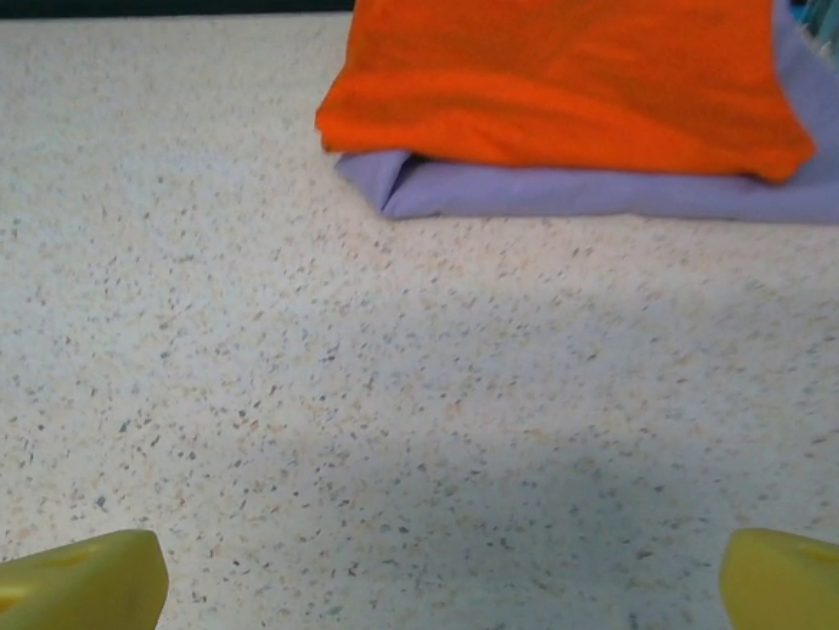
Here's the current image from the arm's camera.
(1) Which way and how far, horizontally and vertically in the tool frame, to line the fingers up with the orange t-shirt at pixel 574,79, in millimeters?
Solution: right by 71 mm, up by 70 mm
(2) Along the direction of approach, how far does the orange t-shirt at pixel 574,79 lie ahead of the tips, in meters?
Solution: 0.255 m
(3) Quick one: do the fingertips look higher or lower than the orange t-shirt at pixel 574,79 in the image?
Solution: lower
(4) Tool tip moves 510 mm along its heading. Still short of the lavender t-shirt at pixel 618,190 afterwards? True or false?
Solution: false
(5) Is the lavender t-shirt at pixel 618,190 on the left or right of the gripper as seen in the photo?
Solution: right
